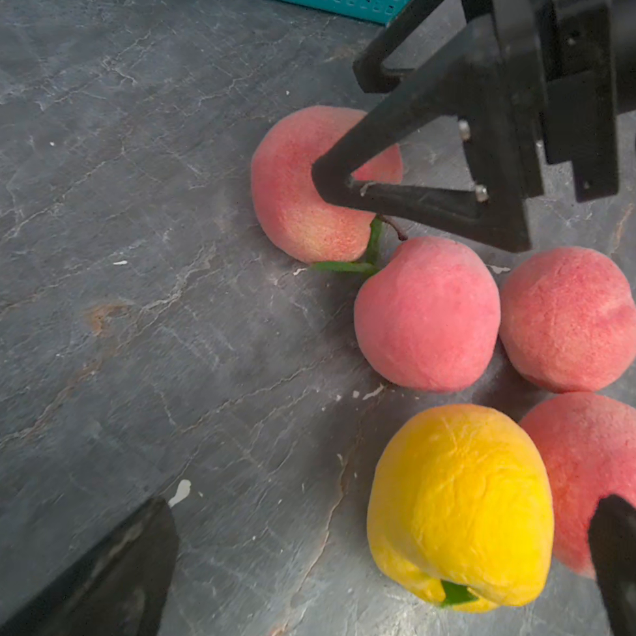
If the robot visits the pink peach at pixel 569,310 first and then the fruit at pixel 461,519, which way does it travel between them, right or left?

left

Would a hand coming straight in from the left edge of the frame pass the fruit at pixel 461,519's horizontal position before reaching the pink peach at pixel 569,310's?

yes

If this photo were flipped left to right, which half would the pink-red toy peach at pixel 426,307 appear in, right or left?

left

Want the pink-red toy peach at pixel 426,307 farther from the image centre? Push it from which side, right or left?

left

